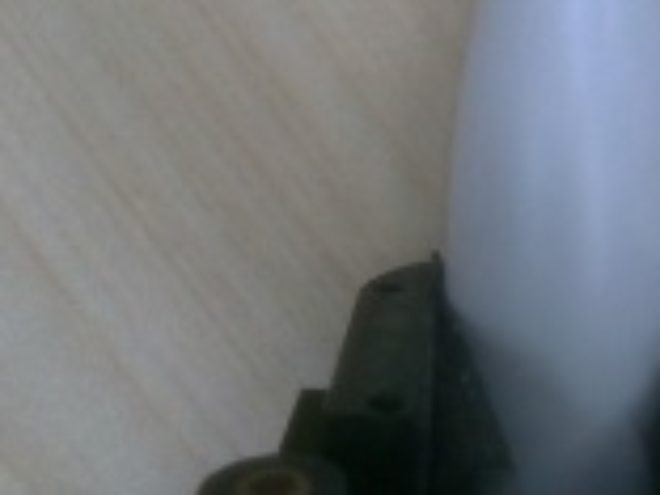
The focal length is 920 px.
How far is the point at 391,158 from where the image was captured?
0.363ft

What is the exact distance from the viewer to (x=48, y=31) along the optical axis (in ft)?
0.370

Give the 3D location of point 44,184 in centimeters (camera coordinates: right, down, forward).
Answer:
(-3.3, -0.8, 11.7)

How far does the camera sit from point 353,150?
4.37 inches

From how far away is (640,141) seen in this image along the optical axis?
0.256 feet

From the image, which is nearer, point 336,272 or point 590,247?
point 590,247

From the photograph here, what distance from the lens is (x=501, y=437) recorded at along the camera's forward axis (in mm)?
85

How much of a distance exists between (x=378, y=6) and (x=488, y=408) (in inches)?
1.94

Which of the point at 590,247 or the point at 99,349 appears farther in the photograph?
the point at 99,349

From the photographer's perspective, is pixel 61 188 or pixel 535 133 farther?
pixel 61 188

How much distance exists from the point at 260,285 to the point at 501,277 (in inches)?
1.62

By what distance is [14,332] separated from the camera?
121 mm

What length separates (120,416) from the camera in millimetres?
122

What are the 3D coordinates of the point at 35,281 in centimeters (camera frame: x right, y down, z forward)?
(-3.5, 0.4, 11.9)

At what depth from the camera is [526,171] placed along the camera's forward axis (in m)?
0.080

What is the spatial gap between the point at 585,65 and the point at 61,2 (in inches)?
2.52
